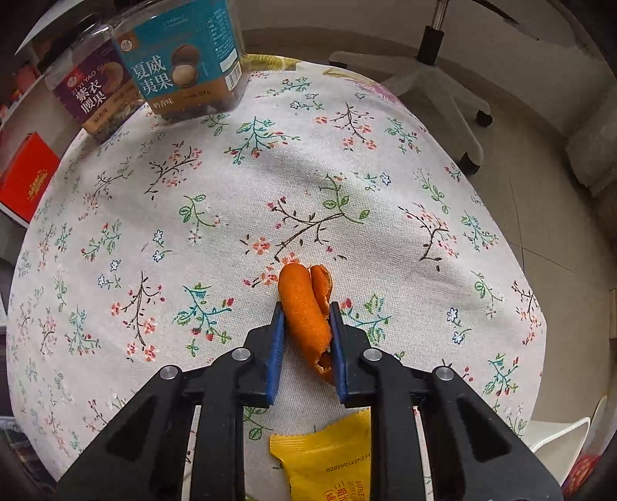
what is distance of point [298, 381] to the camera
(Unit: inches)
4.5
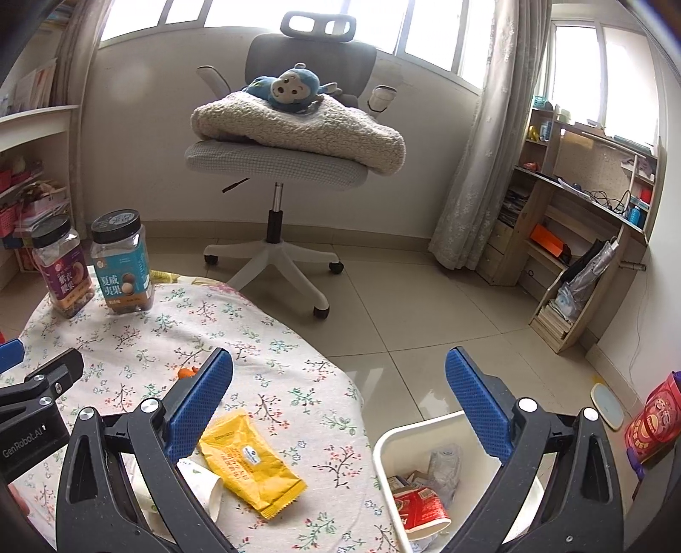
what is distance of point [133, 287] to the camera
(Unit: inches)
13.0
